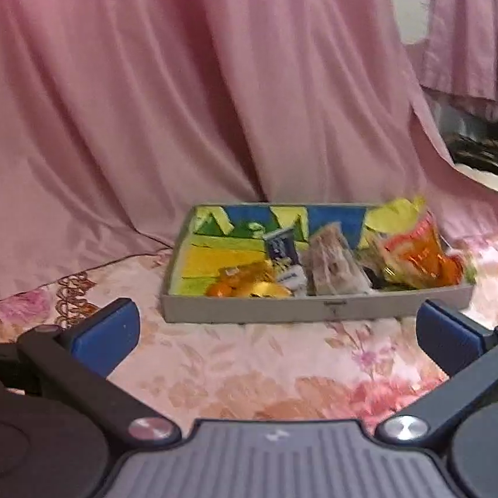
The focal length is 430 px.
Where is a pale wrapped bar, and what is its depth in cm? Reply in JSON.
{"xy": [331, 265], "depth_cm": 47.3}
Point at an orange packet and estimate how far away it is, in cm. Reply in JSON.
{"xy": [419, 253], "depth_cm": 47.8}
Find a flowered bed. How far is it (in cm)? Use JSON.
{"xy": [264, 370], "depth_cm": 38.6}
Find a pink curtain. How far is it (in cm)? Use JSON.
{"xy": [100, 54], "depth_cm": 53.2}
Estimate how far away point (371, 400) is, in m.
0.349
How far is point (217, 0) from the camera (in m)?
0.545
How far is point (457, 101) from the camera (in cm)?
97.5
